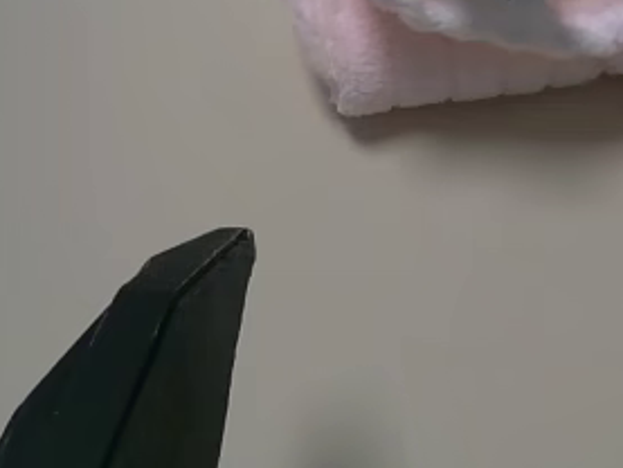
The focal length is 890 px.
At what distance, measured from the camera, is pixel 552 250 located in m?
0.181

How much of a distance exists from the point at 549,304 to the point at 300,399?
5.3 centimetres

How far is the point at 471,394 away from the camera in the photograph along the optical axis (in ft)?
0.543

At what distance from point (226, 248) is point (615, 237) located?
102 millimetres

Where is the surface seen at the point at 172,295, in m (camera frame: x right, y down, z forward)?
(-0.015, 0.007, 0.098)

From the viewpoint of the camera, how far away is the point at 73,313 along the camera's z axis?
17.5 centimetres

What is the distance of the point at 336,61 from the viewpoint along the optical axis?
19.1 centimetres

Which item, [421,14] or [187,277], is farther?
[421,14]

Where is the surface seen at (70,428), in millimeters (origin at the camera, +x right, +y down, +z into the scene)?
(-21, 17, 81)

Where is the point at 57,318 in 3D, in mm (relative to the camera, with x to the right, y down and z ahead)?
(-48, 16, 174)

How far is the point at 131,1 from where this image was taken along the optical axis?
8.60 inches

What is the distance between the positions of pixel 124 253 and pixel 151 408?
97 millimetres

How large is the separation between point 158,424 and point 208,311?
19 mm

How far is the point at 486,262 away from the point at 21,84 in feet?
0.367

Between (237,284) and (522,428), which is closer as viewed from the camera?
(237,284)

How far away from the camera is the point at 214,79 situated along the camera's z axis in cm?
20.5

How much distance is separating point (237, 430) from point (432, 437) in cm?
3.5

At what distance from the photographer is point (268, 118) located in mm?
199

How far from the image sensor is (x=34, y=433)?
81 millimetres

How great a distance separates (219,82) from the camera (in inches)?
8.07
